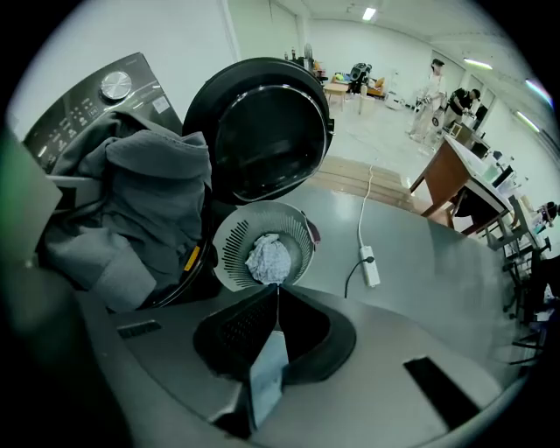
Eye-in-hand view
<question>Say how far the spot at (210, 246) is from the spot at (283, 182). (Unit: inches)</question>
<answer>14.7 inches</answer>
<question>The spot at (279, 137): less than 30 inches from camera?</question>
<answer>yes</answer>
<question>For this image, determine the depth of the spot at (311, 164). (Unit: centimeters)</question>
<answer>42.7 centimeters</answer>
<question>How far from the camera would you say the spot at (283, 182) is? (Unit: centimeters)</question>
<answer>43.9 centimeters</answer>
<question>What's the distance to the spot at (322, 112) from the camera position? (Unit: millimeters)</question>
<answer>303 millimeters</answer>
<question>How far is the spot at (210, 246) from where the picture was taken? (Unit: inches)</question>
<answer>19.0 inches</answer>
